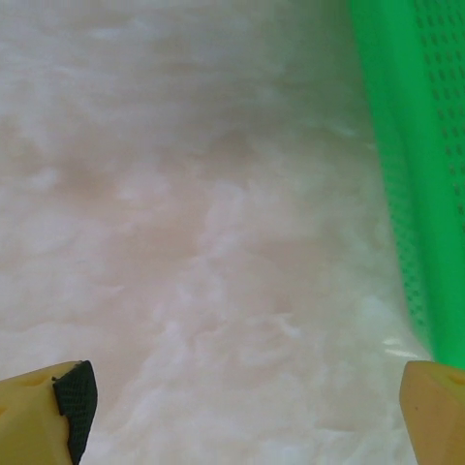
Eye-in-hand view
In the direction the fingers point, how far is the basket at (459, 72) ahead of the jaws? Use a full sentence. The fingertips would come level with the basket at (459, 72) after a forward move of 0.183 metres.
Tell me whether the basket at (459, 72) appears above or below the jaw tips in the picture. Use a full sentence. In the picture, the basket at (459, 72) is above the jaw tips.
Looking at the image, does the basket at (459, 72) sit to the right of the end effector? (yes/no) Yes
